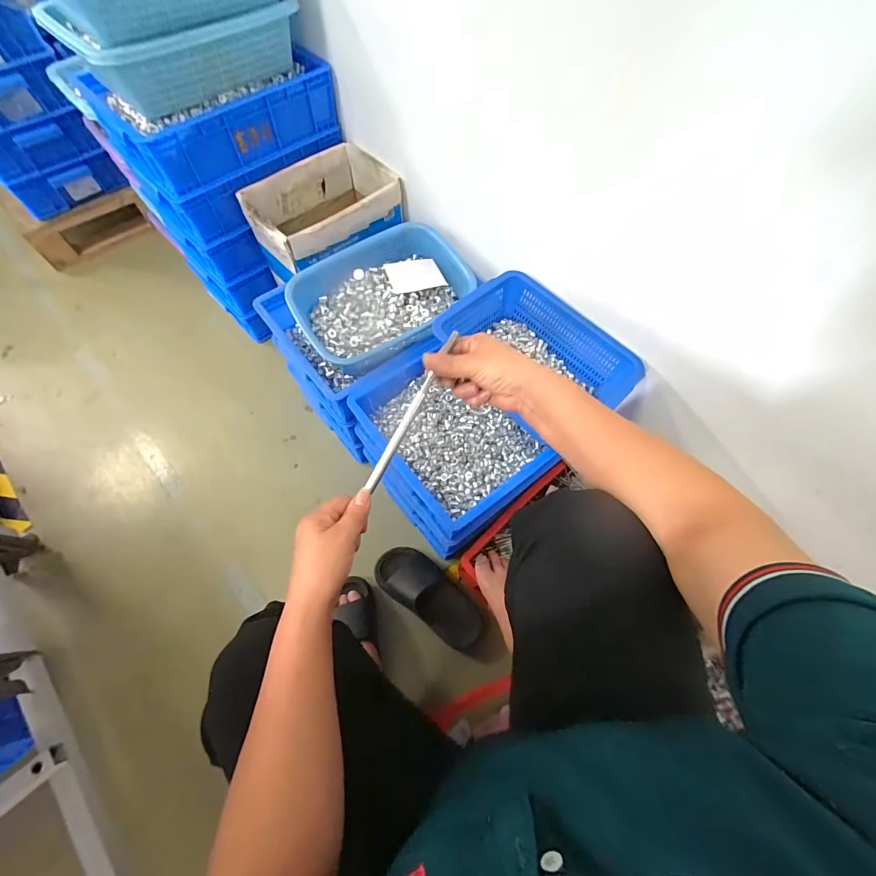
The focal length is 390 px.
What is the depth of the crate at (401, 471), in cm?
72.0
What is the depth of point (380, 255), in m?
0.733
